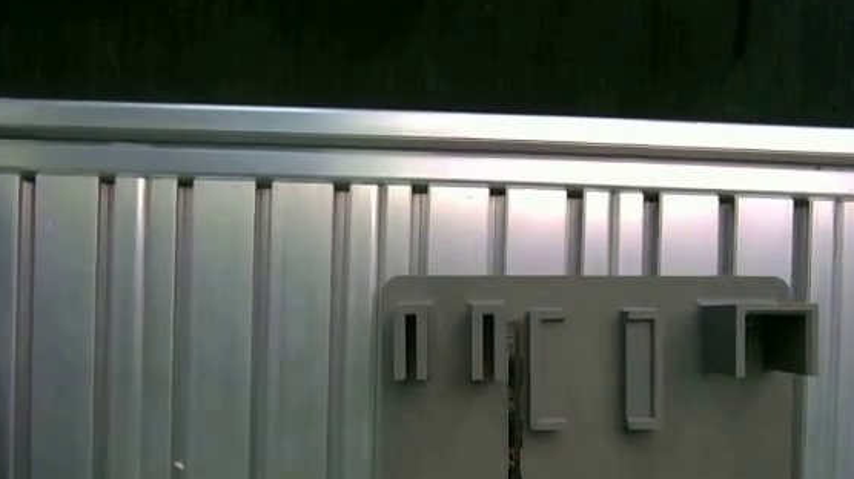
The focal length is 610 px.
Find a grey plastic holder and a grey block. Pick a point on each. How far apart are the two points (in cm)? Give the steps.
Grey plastic holder: pixel (658, 458), depth ≈ 30.6 cm
Grey block: pixel (771, 335), depth ≈ 29.9 cm
Offset across the image ≈ 8.2 cm
Depth offset = 30.6 - 29.9 = 0.7 cm
Straight-line distance = sqrt(offset across the image^2 + depth offset^2) = sqrt(8.2^2 + 0.7^2) = 8.2 cm
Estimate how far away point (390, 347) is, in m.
0.302
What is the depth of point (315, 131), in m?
0.305
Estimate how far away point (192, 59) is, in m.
1.093
